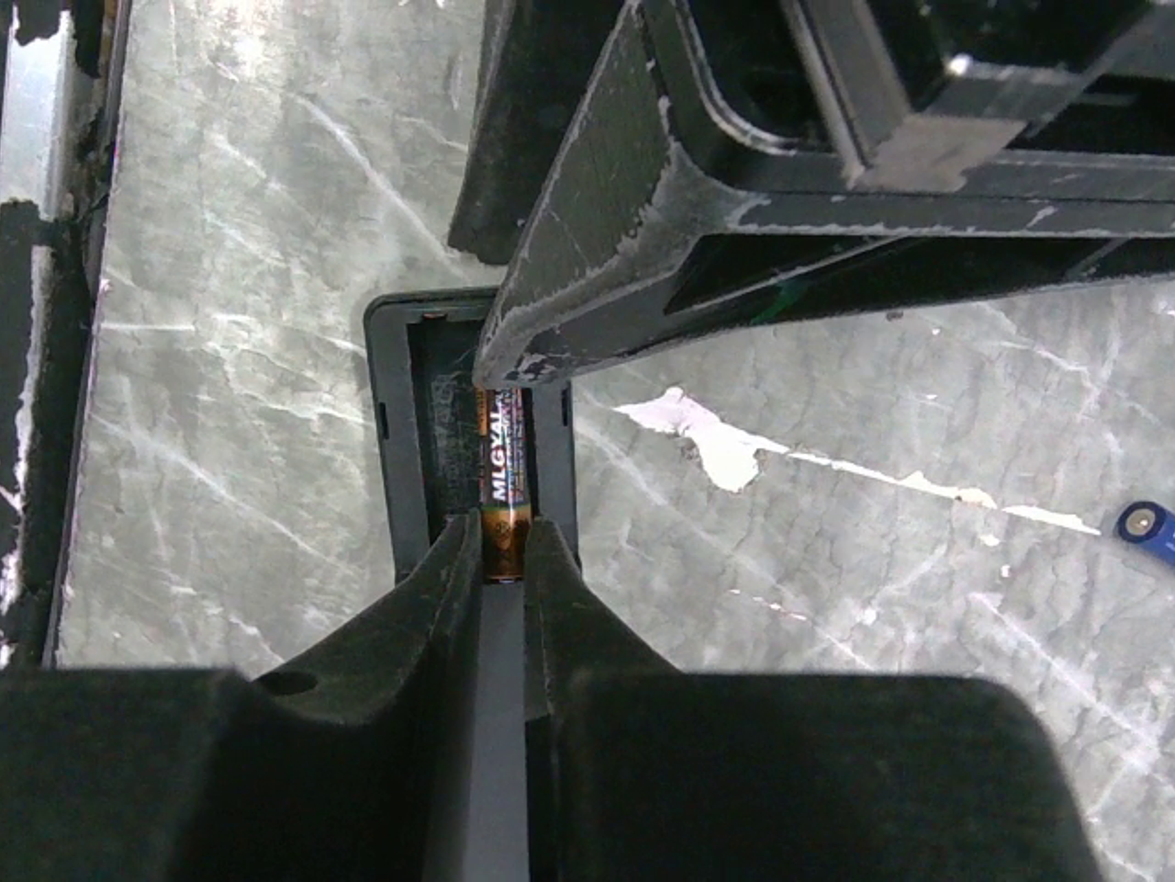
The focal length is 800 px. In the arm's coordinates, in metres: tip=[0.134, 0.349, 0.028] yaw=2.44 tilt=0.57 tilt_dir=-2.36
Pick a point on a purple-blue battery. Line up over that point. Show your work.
Purple-blue battery: at (1152, 528)
Going straight down, the gripper lands at: (503, 499)
Error right in the image ≈ 0.140 m
Error up in the image ≈ -0.007 m
Image right, in the arm's axes = (cos(yaw), sin(yaw)) = (cos(2.44), sin(2.44)) = (-0.764, 0.645)
Image up, in the arm's axes = (-sin(yaw), cos(yaw)) = (-0.645, -0.764)
Move = error right * image right + error up * image up = 0.140 * (-0.764, 0.645) + (-0.007) * (-0.645, -0.764) = (-0.102, 0.096) m
Goal = tip + move = (0.134, 0.349) + (-0.102, 0.096) = (0.032, 0.445) m
Distance to move = sqrt((-0.102)^2 + 0.096^2) = 0.140 m
Lined up before the move (within 0.02 m)? 0.140 >= 0.02, so no
